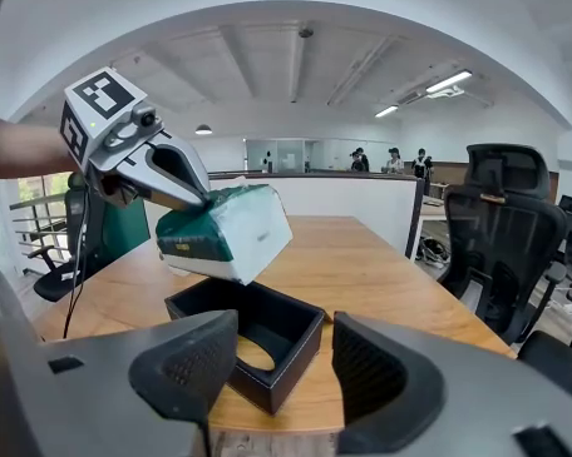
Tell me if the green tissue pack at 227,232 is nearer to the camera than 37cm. Yes.
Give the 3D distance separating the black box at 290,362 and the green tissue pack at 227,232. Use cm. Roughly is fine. Roughly 15cm.
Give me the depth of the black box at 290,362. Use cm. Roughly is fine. The black box at 290,362 sits about 18cm away.
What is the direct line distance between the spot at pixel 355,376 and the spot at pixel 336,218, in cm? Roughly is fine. It's about 104cm.
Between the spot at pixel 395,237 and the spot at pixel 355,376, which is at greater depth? the spot at pixel 395,237
